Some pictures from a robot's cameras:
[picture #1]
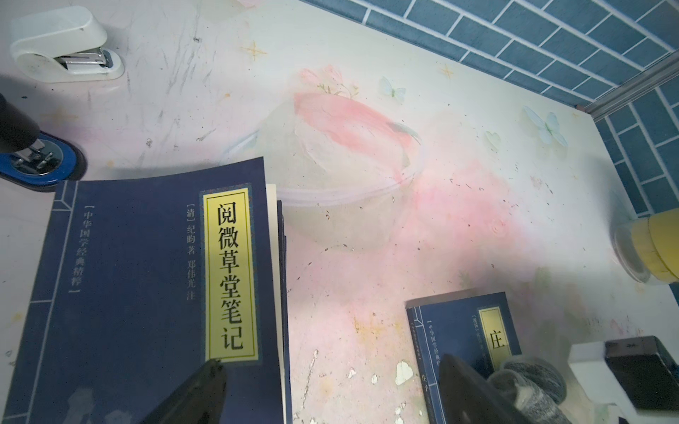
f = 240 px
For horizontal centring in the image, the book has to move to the left.
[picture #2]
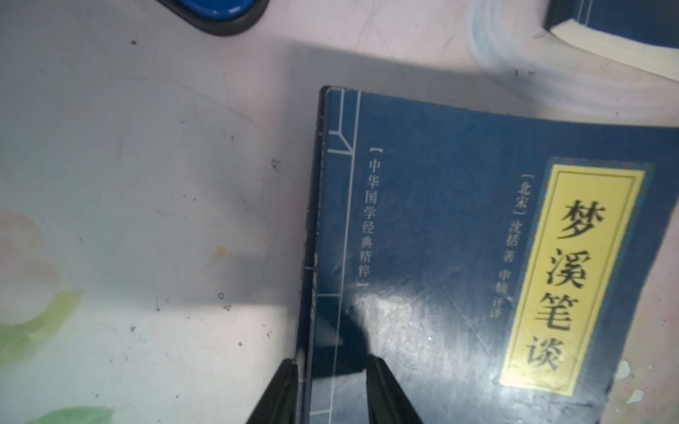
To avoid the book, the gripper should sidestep left.
